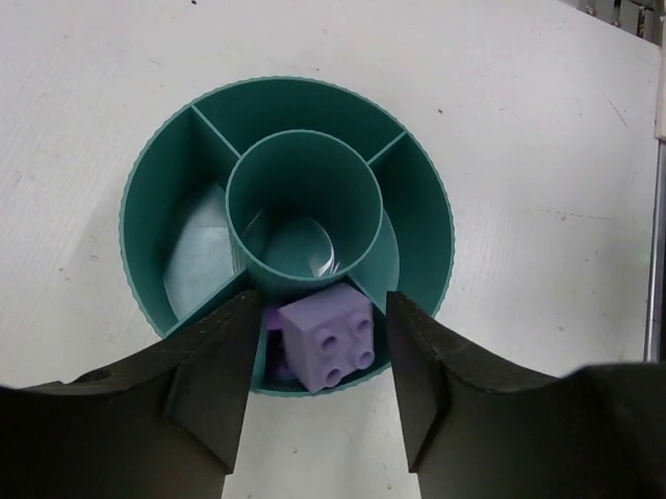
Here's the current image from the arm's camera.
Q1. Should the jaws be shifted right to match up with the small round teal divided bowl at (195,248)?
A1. no

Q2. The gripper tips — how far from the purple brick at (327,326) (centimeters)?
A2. 1.6 cm

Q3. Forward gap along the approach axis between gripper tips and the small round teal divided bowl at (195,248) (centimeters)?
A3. 8.6 cm

